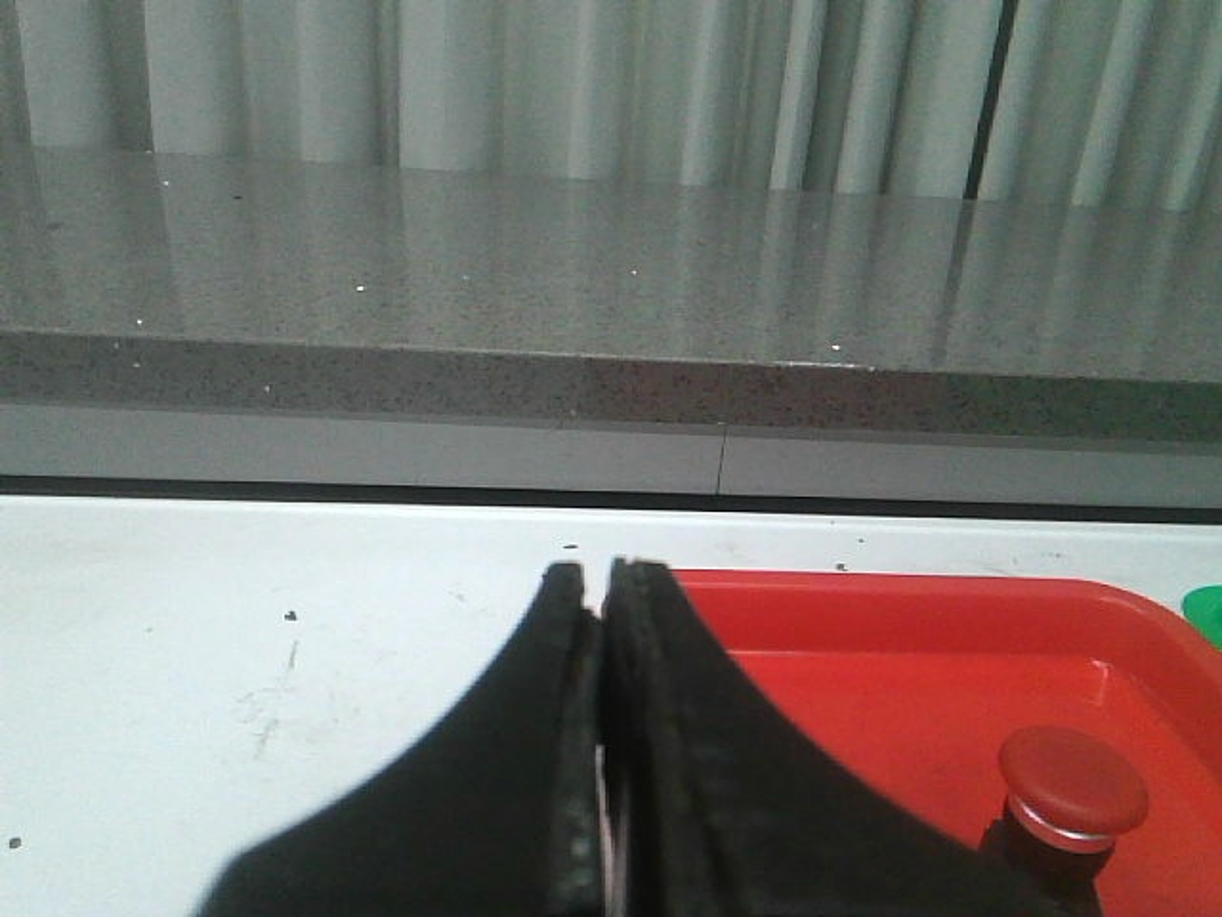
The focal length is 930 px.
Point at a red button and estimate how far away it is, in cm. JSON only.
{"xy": [1075, 784], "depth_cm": 25.8}
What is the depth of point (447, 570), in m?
0.48
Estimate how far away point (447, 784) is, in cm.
7.0
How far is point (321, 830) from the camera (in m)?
0.06
